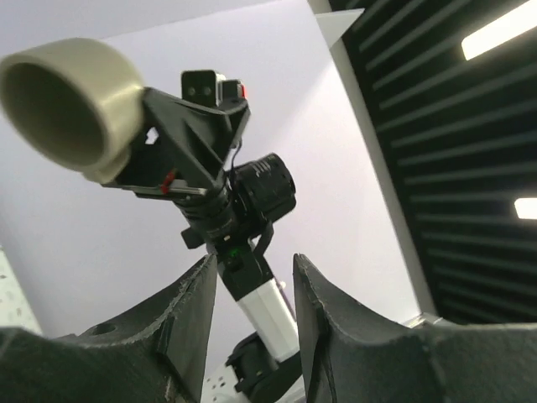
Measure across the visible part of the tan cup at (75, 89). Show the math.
Real size ~ 7.0 cm
Endpoints: (43, 153), (99, 42)
Apparent size = sqrt((99 - 43)**2 + (153 - 42)**2) = 124 px
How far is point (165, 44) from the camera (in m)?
0.819
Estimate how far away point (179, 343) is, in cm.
8.1
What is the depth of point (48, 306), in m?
0.727
